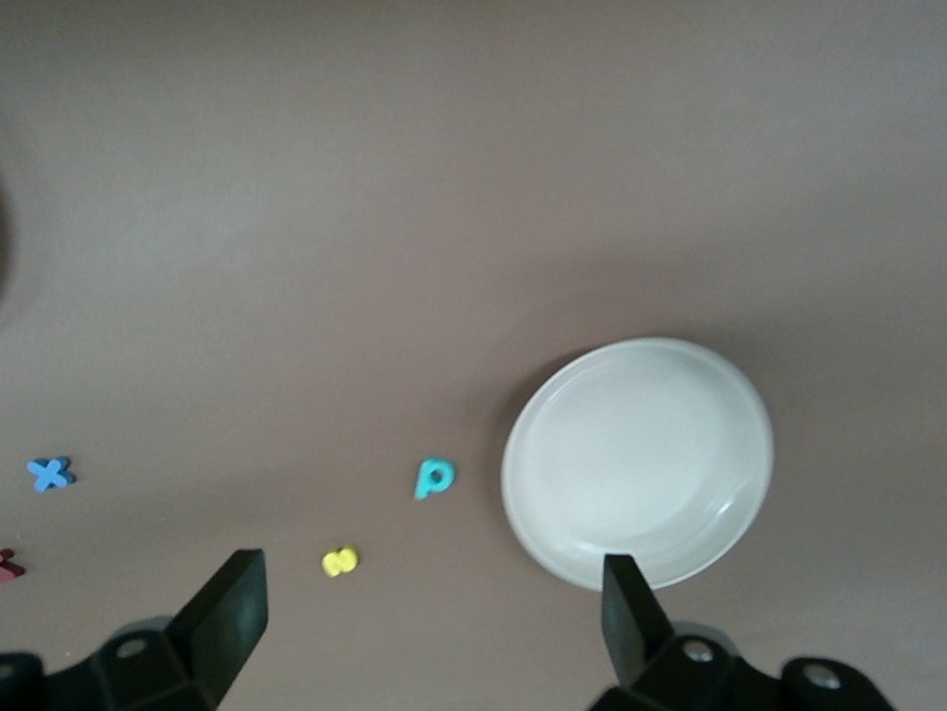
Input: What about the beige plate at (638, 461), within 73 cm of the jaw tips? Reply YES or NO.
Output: YES.
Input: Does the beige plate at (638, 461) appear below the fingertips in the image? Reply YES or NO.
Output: NO.
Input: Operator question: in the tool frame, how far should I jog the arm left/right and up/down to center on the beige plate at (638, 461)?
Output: Right 13.6 cm, down 5.0 cm.
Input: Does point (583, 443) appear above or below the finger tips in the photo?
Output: Above.
